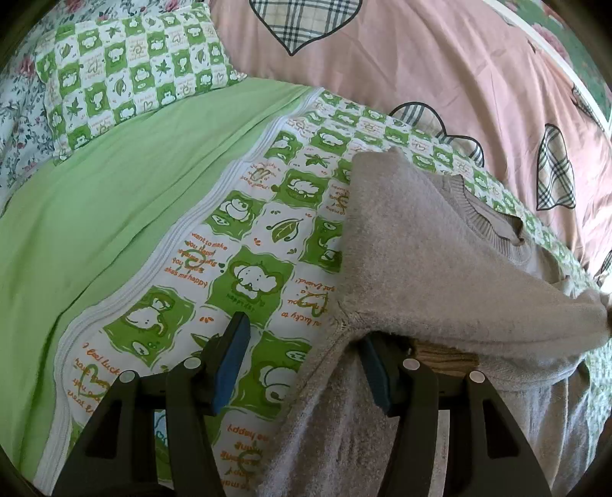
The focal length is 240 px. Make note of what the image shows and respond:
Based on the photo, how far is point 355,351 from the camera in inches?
3.90

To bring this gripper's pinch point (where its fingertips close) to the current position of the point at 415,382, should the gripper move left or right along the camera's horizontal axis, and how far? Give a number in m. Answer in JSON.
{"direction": "right", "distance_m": 0.038}

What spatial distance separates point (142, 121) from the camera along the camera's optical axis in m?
0.217

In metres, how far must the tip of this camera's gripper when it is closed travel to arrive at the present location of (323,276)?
0.029

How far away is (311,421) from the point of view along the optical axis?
0.082 m

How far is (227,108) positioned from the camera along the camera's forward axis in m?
0.254

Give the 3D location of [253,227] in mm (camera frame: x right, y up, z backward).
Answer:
(-32, 20, -156)

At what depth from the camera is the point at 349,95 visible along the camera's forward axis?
32.6cm

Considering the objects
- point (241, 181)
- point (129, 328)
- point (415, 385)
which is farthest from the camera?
point (241, 181)

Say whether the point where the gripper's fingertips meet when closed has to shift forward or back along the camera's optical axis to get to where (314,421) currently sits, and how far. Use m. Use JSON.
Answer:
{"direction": "back", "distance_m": 0.048}

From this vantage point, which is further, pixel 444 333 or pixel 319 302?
pixel 319 302

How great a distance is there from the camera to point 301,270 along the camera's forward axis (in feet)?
0.470

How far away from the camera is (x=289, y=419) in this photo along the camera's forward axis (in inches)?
3.05

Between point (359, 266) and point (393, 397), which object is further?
point (359, 266)

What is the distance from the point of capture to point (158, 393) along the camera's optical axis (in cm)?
6.0

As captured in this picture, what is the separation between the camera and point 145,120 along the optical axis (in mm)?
220

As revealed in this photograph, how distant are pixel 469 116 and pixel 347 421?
0.444 meters

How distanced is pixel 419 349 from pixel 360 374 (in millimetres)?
31

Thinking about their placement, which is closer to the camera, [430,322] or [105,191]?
[430,322]

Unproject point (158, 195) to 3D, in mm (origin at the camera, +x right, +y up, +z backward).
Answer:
(-111, 48, -155)

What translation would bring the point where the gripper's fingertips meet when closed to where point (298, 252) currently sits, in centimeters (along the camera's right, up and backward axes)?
(-0.1, 3.8, -2.0)

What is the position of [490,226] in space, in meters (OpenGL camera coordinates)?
(0.224, 0.035, -0.212)

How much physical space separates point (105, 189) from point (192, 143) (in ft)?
0.330

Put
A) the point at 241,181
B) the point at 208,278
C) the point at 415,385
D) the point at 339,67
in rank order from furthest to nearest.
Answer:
the point at 339,67, the point at 241,181, the point at 208,278, the point at 415,385

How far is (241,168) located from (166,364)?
0.163m

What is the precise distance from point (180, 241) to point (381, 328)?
0.126 metres

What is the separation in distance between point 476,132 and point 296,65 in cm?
33.5
